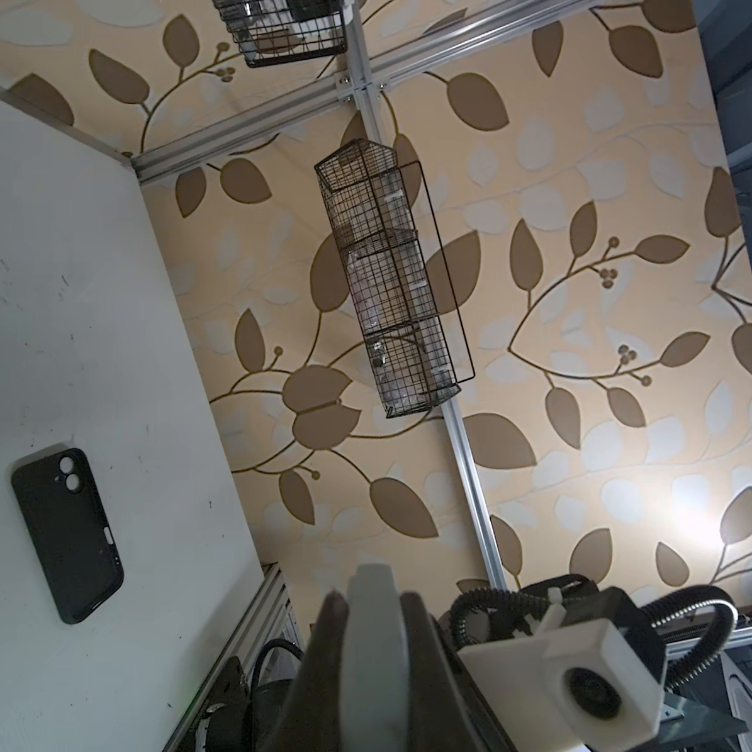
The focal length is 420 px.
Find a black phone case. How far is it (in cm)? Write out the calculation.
Position in the image: (67, 517)
Opposite edges: (44, 457), (98, 605)
Apparent span = √((98 - 44)² + (605 - 457)²) = 158 px
Actual span ≈ 15.0 cm
Distance = focal length × actual span / apparent span = 420 × 15.0 / 158 = 39.9 cm
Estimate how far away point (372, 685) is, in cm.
6.9
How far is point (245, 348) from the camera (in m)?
0.795
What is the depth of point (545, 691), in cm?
17.8
